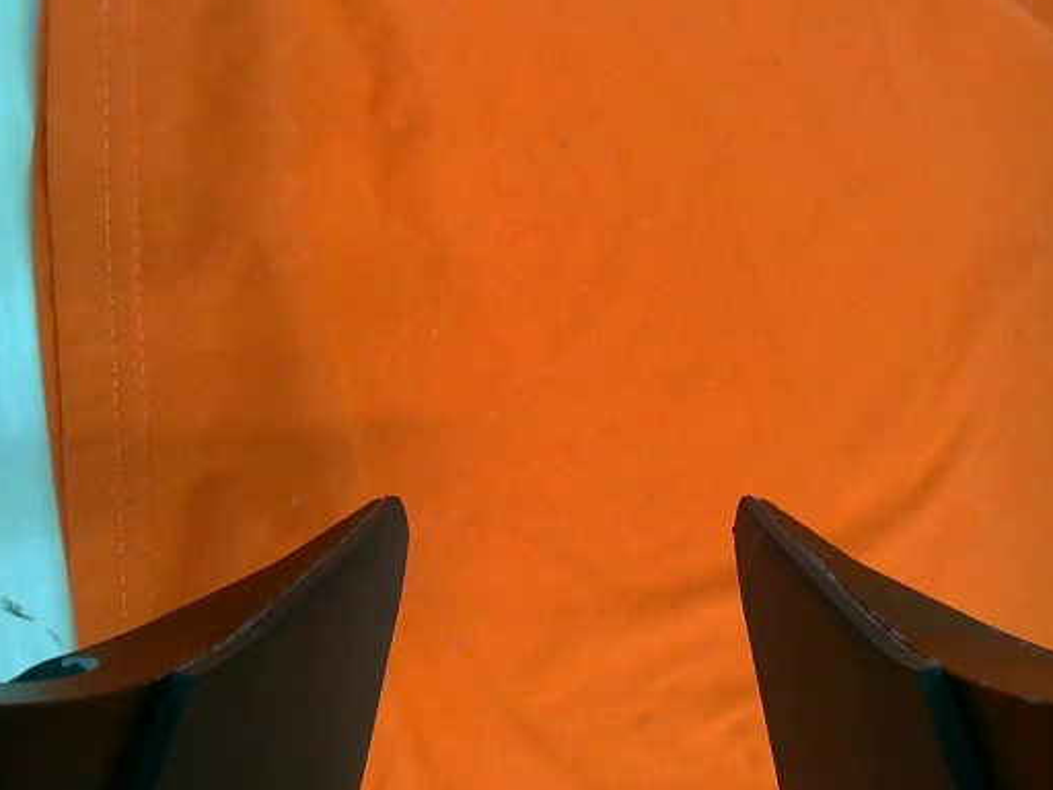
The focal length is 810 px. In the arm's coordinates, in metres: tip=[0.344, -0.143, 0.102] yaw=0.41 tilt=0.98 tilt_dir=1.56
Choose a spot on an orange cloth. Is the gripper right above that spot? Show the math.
Orange cloth: pixel (568, 235)
Going straight down, the gripper lands at: (401, 477)
Offset right in the picture ~ 0.053 m
Offset up in the picture ~ 0.074 m
Picture right, in the arm's axes = (cos(yaw), sin(yaw)) = (cos(0.41), sin(0.41)) = (0.917, 0.399)
Picture up, in the arm's axes = (-sin(yaw), cos(yaw)) = (-0.399, 0.917)
Move = offset right * picture right + offset up * picture up = 0.053 * (0.917, 0.399) + 0.074 * (-0.399, 0.917) = (0.019, 0.089) m
New position = tip + move = (0.344, -0.143) + (0.019, 0.089) = (0.363, -0.054) m
Length of the move = sqrt(0.019**2 + 0.089**2) = 0.091 m
Lined up (within 0.02 m)? 0.091 >= 0.02, so no
